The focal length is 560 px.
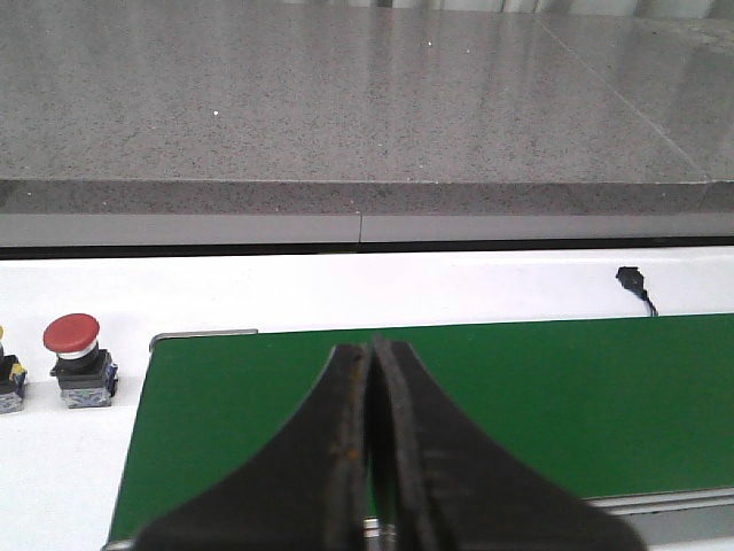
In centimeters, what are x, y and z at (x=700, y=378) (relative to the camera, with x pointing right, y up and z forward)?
(24.9, -9.6, 42.6)

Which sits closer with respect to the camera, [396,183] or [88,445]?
[88,445]

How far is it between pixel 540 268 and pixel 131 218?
44.2cm

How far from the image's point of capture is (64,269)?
0.581 metres

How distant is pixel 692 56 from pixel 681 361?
2.367 feet

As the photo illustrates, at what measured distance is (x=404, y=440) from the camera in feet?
0.266

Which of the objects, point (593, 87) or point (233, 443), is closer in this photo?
point (233, 443)

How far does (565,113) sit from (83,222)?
0.587 m

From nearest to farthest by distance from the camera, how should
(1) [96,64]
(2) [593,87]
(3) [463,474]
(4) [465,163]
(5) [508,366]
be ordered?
1. (3) [463,474]
2. (5) [508,366]
3. (4) [465,163]
4. (1) [96,64]
5. (2) [593,87]

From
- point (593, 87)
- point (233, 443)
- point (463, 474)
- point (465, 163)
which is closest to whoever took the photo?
point (463, 474)

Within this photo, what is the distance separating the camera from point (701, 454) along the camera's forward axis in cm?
37.4

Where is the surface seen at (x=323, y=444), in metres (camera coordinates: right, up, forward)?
(-0.006, -0.027, 0.077)

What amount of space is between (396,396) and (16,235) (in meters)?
0.612

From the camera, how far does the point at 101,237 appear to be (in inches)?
23.36

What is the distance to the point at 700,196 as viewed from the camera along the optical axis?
2.043ft

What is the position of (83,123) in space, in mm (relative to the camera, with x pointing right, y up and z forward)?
(-314, 140, 625)

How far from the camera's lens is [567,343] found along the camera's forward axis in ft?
1.465

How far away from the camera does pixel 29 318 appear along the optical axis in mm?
526

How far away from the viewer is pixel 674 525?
37.5 cm

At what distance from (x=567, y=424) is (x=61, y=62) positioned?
75.2 centimetres

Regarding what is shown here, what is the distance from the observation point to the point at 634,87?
0.818 meters

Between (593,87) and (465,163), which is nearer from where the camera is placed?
(465,163)

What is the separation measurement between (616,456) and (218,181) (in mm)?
412
